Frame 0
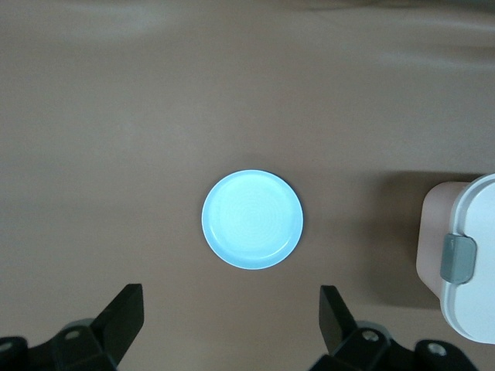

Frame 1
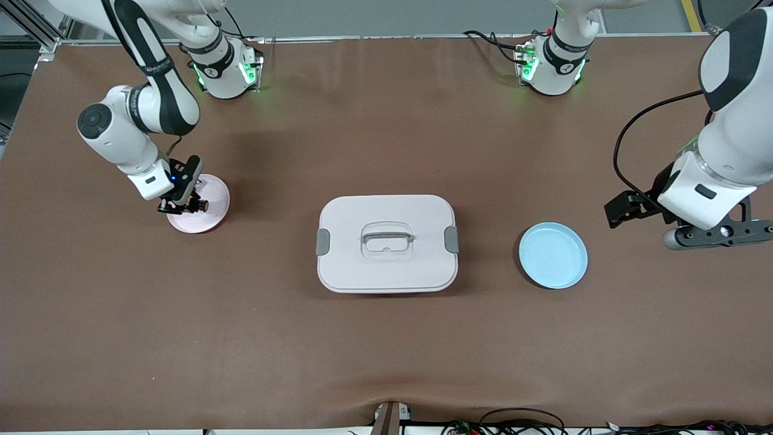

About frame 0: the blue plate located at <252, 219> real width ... 0.188 m
